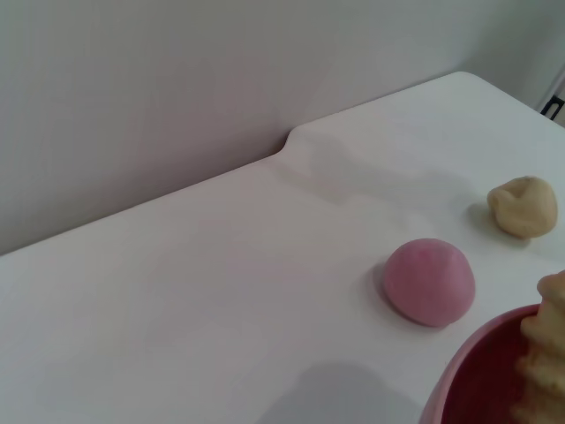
* **the small pink dome-shaped ball width, estimated (cm):** 6.2
* **the small pink dome-shaped ball depth value (cm):** 36.7
